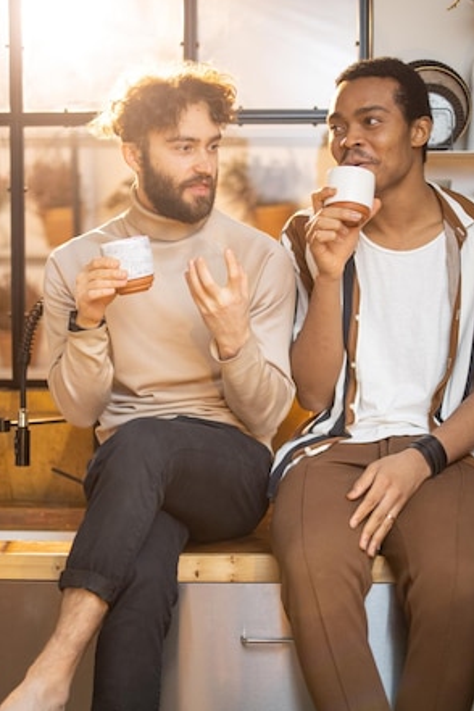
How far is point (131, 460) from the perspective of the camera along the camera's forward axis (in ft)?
6.95

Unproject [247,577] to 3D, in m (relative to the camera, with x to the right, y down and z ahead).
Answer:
(0.02, 0.42, 2.31)

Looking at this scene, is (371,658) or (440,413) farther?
(440,413)

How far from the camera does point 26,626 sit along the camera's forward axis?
2386 millimetres

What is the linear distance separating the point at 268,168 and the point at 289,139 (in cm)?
9

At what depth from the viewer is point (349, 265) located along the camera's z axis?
251 cm

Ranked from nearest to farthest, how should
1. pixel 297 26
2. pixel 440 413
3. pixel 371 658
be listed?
pixel 371 658, pixel 440 413, pixel 297 26

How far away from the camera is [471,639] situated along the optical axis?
2.05 meters

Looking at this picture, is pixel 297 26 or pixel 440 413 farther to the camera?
pixel 297 26

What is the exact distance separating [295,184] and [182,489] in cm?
116

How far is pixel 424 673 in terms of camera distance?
6.74 ft

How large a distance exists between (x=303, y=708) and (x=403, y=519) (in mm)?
433

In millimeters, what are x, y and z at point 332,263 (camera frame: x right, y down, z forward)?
(182, -174, 2330)

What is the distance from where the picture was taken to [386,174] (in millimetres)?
2501

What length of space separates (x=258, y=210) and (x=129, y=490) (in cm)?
124

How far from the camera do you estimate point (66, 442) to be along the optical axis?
3116 millimetres

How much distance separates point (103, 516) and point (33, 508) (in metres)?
1.02

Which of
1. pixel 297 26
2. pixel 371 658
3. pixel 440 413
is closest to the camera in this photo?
pixel 371 658

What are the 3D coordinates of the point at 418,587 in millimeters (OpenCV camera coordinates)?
(312, 400, 2100)

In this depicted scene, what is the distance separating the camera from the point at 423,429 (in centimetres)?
238

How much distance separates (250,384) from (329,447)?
0.68ft

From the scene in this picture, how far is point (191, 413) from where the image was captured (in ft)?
8.09

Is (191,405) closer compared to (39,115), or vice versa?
(191,405)
